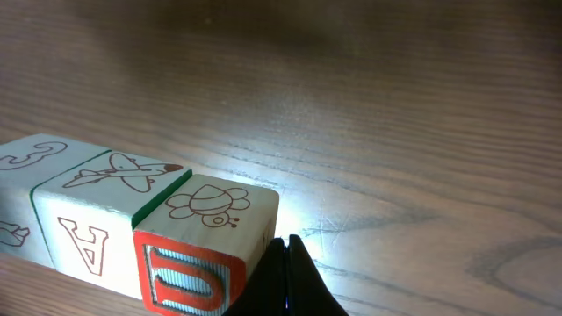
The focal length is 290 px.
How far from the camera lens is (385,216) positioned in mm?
205

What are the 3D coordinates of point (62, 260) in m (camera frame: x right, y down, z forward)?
(-0.072, 0.034, 0.094)

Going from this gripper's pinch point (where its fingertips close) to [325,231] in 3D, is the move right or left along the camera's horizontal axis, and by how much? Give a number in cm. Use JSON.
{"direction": "right", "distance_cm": 3.5}

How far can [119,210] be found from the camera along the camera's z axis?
0.082 metres

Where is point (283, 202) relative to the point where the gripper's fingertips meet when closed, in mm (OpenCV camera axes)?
(4, 0, 121)

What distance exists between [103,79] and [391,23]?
0.216 meters

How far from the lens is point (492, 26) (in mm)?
173

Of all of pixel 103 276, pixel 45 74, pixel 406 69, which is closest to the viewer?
pixel 103 276

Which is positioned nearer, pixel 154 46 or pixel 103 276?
pixel 103 276

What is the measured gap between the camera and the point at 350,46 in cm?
18.9

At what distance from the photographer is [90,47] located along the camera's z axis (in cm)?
21.9

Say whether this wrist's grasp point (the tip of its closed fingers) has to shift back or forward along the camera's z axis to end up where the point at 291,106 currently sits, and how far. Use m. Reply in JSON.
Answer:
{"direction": "forward", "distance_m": 0.107}

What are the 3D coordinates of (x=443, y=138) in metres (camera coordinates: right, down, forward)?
(0.110, -0.012, 0.189)

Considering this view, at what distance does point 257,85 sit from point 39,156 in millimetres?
133

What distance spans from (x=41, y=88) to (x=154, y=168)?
0.206 meters

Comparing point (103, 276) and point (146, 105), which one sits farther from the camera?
point (146, 105)

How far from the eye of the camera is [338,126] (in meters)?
0.199

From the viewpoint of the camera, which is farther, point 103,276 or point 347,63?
point 347,63

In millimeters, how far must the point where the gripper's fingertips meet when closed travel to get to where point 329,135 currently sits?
123

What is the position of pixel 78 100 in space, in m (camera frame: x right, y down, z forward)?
(-0.162, -0.046, 0.229)

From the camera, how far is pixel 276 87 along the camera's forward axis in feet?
0.661

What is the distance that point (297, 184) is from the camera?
21.1cm

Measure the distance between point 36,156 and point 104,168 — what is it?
2.8cm

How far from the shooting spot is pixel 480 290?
20.3 centimetres

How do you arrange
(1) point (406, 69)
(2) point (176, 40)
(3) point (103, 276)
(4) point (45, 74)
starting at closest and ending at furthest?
(3) point (103, 276), (1) point (406, 69), (2) point (176, 40), (4) point (45, 74)

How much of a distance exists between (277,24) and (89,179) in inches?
6.03

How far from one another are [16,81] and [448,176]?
1.134 ft
